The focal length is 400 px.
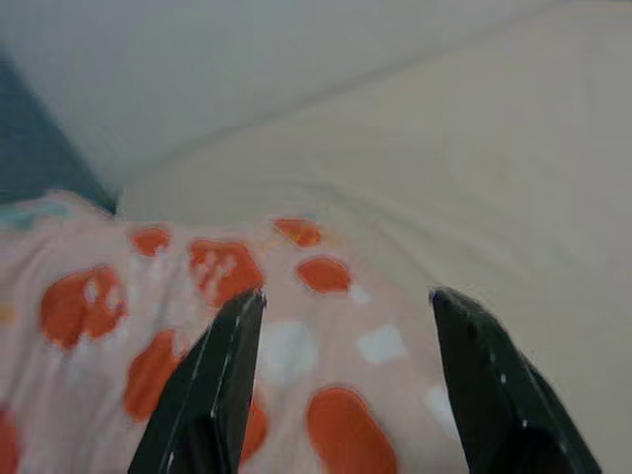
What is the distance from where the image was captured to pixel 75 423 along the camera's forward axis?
0.240 metres

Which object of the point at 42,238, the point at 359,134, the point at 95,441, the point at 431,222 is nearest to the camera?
the point at 95,441

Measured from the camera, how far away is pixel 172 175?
850mm

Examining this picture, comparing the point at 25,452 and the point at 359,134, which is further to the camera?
the point at 359,134

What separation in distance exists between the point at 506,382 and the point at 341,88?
913mm

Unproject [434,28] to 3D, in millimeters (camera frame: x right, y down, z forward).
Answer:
(263, -473, 911)

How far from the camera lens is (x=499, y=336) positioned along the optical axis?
0.086 m

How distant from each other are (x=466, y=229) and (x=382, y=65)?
54.6 cm

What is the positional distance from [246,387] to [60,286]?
258 mm

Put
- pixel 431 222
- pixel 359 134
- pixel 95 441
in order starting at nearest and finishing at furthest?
pixel 95 441 < pixel 431 222 < pixel 359 134

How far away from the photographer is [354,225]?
1.915 ft

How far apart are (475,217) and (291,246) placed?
310 millimetres

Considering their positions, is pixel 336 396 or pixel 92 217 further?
pixel 92 217

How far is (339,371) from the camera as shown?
0.844ft

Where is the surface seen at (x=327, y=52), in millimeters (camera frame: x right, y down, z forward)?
(19, -393, 861)

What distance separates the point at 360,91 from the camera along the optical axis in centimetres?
89.2

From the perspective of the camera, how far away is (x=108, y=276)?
0.296 m

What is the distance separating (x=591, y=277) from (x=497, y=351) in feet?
1.476

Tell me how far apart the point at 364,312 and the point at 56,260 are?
235 mm

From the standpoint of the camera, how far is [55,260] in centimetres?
30.2

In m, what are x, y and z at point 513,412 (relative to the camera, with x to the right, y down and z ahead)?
(0.034, 0.031, 0.070)

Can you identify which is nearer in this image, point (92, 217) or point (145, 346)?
point (145, 346)

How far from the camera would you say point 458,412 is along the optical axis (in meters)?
0.091
